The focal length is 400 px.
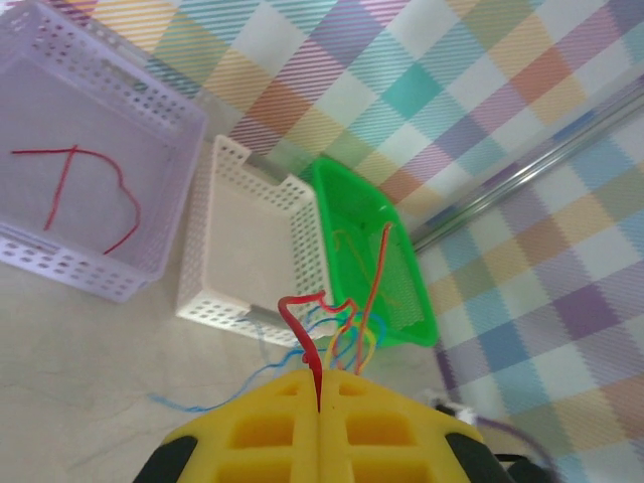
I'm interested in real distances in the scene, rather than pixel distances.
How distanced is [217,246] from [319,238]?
0.541 feet

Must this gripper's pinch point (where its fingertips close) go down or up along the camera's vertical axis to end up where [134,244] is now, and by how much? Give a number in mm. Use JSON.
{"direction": "up", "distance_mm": 34}

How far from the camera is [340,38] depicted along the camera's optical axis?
0.63 m

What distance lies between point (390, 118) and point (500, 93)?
21.6 centimetres

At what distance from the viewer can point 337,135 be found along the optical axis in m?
0.78

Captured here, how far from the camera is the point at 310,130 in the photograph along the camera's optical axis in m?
0.76

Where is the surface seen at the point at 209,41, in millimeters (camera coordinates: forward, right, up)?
(604, -164, 310)

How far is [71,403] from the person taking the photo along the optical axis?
1.190 feet

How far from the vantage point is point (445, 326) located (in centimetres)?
97.0

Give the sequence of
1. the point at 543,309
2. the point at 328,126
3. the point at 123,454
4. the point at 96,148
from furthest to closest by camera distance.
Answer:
the point at 543,309
the point at 328,126
the point at 96,148
the point at 123,454

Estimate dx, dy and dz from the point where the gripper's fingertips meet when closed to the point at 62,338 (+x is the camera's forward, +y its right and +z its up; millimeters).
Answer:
(293, -251, -59)

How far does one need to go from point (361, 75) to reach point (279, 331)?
18.02 inches

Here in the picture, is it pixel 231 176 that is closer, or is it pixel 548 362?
pixel 231 176

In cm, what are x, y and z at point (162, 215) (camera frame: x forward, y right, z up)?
(50.0, -19.5, 3.4)

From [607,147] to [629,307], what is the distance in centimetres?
34.3

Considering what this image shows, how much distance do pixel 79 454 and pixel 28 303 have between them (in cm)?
15.1

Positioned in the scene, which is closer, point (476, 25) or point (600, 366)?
point (476, 25)

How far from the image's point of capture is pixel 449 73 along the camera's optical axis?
70.8 centimetres

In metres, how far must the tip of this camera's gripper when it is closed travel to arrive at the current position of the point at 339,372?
0.01

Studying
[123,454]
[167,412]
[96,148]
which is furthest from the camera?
[96,148]

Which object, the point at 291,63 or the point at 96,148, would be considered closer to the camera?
the point at 96,148

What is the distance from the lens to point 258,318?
1.558 feet

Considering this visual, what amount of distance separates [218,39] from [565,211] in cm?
77.2

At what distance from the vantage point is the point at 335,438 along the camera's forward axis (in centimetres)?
6.3

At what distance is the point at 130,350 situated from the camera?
0.42 m

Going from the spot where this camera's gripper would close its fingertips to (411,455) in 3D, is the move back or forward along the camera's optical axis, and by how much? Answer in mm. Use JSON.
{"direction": "back", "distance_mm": 33}

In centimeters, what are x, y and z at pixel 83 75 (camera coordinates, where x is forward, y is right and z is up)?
(56.2, -33.5, 24.0)
